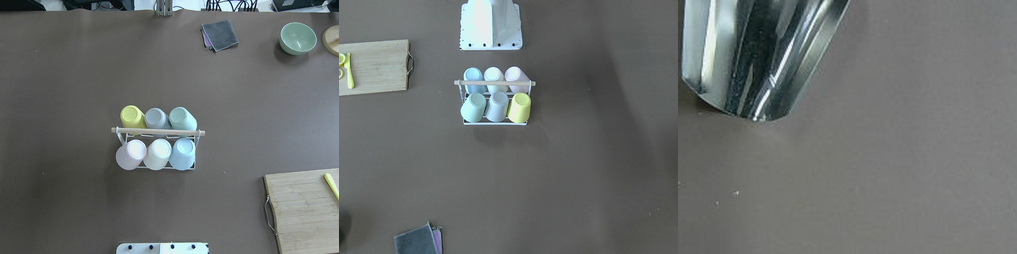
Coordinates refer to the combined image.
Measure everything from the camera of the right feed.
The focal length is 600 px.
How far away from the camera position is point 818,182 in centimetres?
38.3

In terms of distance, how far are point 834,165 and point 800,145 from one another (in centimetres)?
2.5

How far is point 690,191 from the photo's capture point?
384 millimetres

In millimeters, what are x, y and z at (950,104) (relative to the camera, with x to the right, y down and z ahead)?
(66, -15, 384)

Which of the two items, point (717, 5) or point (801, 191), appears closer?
point (717, 5)

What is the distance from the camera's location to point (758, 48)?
36.4 cm

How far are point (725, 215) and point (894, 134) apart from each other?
11.7 centimetres

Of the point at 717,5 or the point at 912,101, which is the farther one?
the point at 912,101

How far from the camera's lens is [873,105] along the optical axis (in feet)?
1.26

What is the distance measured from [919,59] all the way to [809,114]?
0.256ft

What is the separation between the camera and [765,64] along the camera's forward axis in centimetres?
36.4

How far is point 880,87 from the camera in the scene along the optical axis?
38.4 centimetres

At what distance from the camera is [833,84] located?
385mm

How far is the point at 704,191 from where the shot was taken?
38.4cm

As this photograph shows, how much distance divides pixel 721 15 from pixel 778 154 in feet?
0.30

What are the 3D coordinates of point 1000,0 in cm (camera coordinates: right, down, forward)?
(9.8, -8.1, 38.5)

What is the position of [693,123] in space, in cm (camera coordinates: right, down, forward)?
(-9.6, -0.2, 38.5)

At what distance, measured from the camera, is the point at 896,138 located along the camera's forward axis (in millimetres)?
384

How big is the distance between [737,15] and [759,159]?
0.09 metres

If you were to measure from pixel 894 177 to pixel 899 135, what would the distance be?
27 mm
